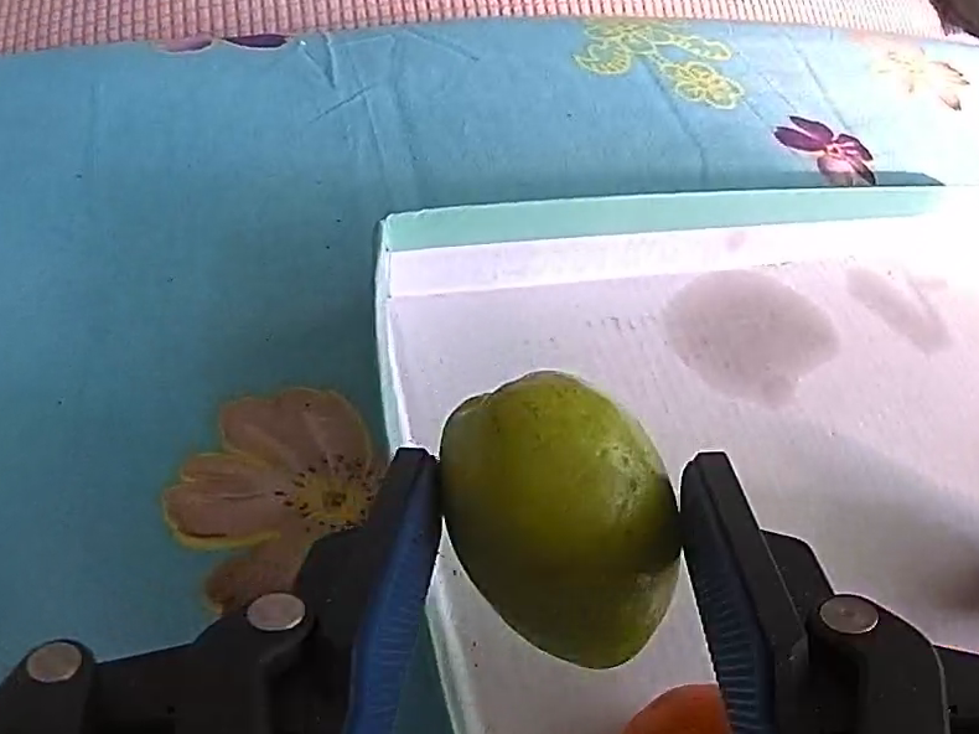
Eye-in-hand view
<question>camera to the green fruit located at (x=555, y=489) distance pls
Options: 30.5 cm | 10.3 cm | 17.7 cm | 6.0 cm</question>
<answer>10.3 cm</answer>
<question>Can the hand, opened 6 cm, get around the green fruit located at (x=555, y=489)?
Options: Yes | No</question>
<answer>Yes</answer>
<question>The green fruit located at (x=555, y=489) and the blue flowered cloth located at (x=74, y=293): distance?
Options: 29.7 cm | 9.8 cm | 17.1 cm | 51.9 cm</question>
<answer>17.1 cm</answer>
